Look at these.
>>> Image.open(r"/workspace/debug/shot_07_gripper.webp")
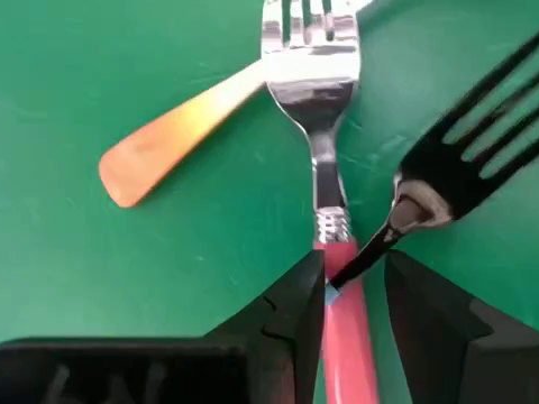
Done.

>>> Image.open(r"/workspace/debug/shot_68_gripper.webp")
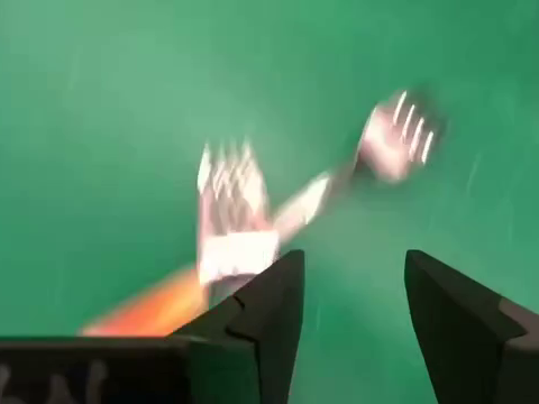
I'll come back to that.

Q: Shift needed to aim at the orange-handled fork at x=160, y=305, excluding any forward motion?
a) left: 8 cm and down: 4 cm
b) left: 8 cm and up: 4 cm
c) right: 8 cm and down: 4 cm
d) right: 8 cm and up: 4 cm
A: a)
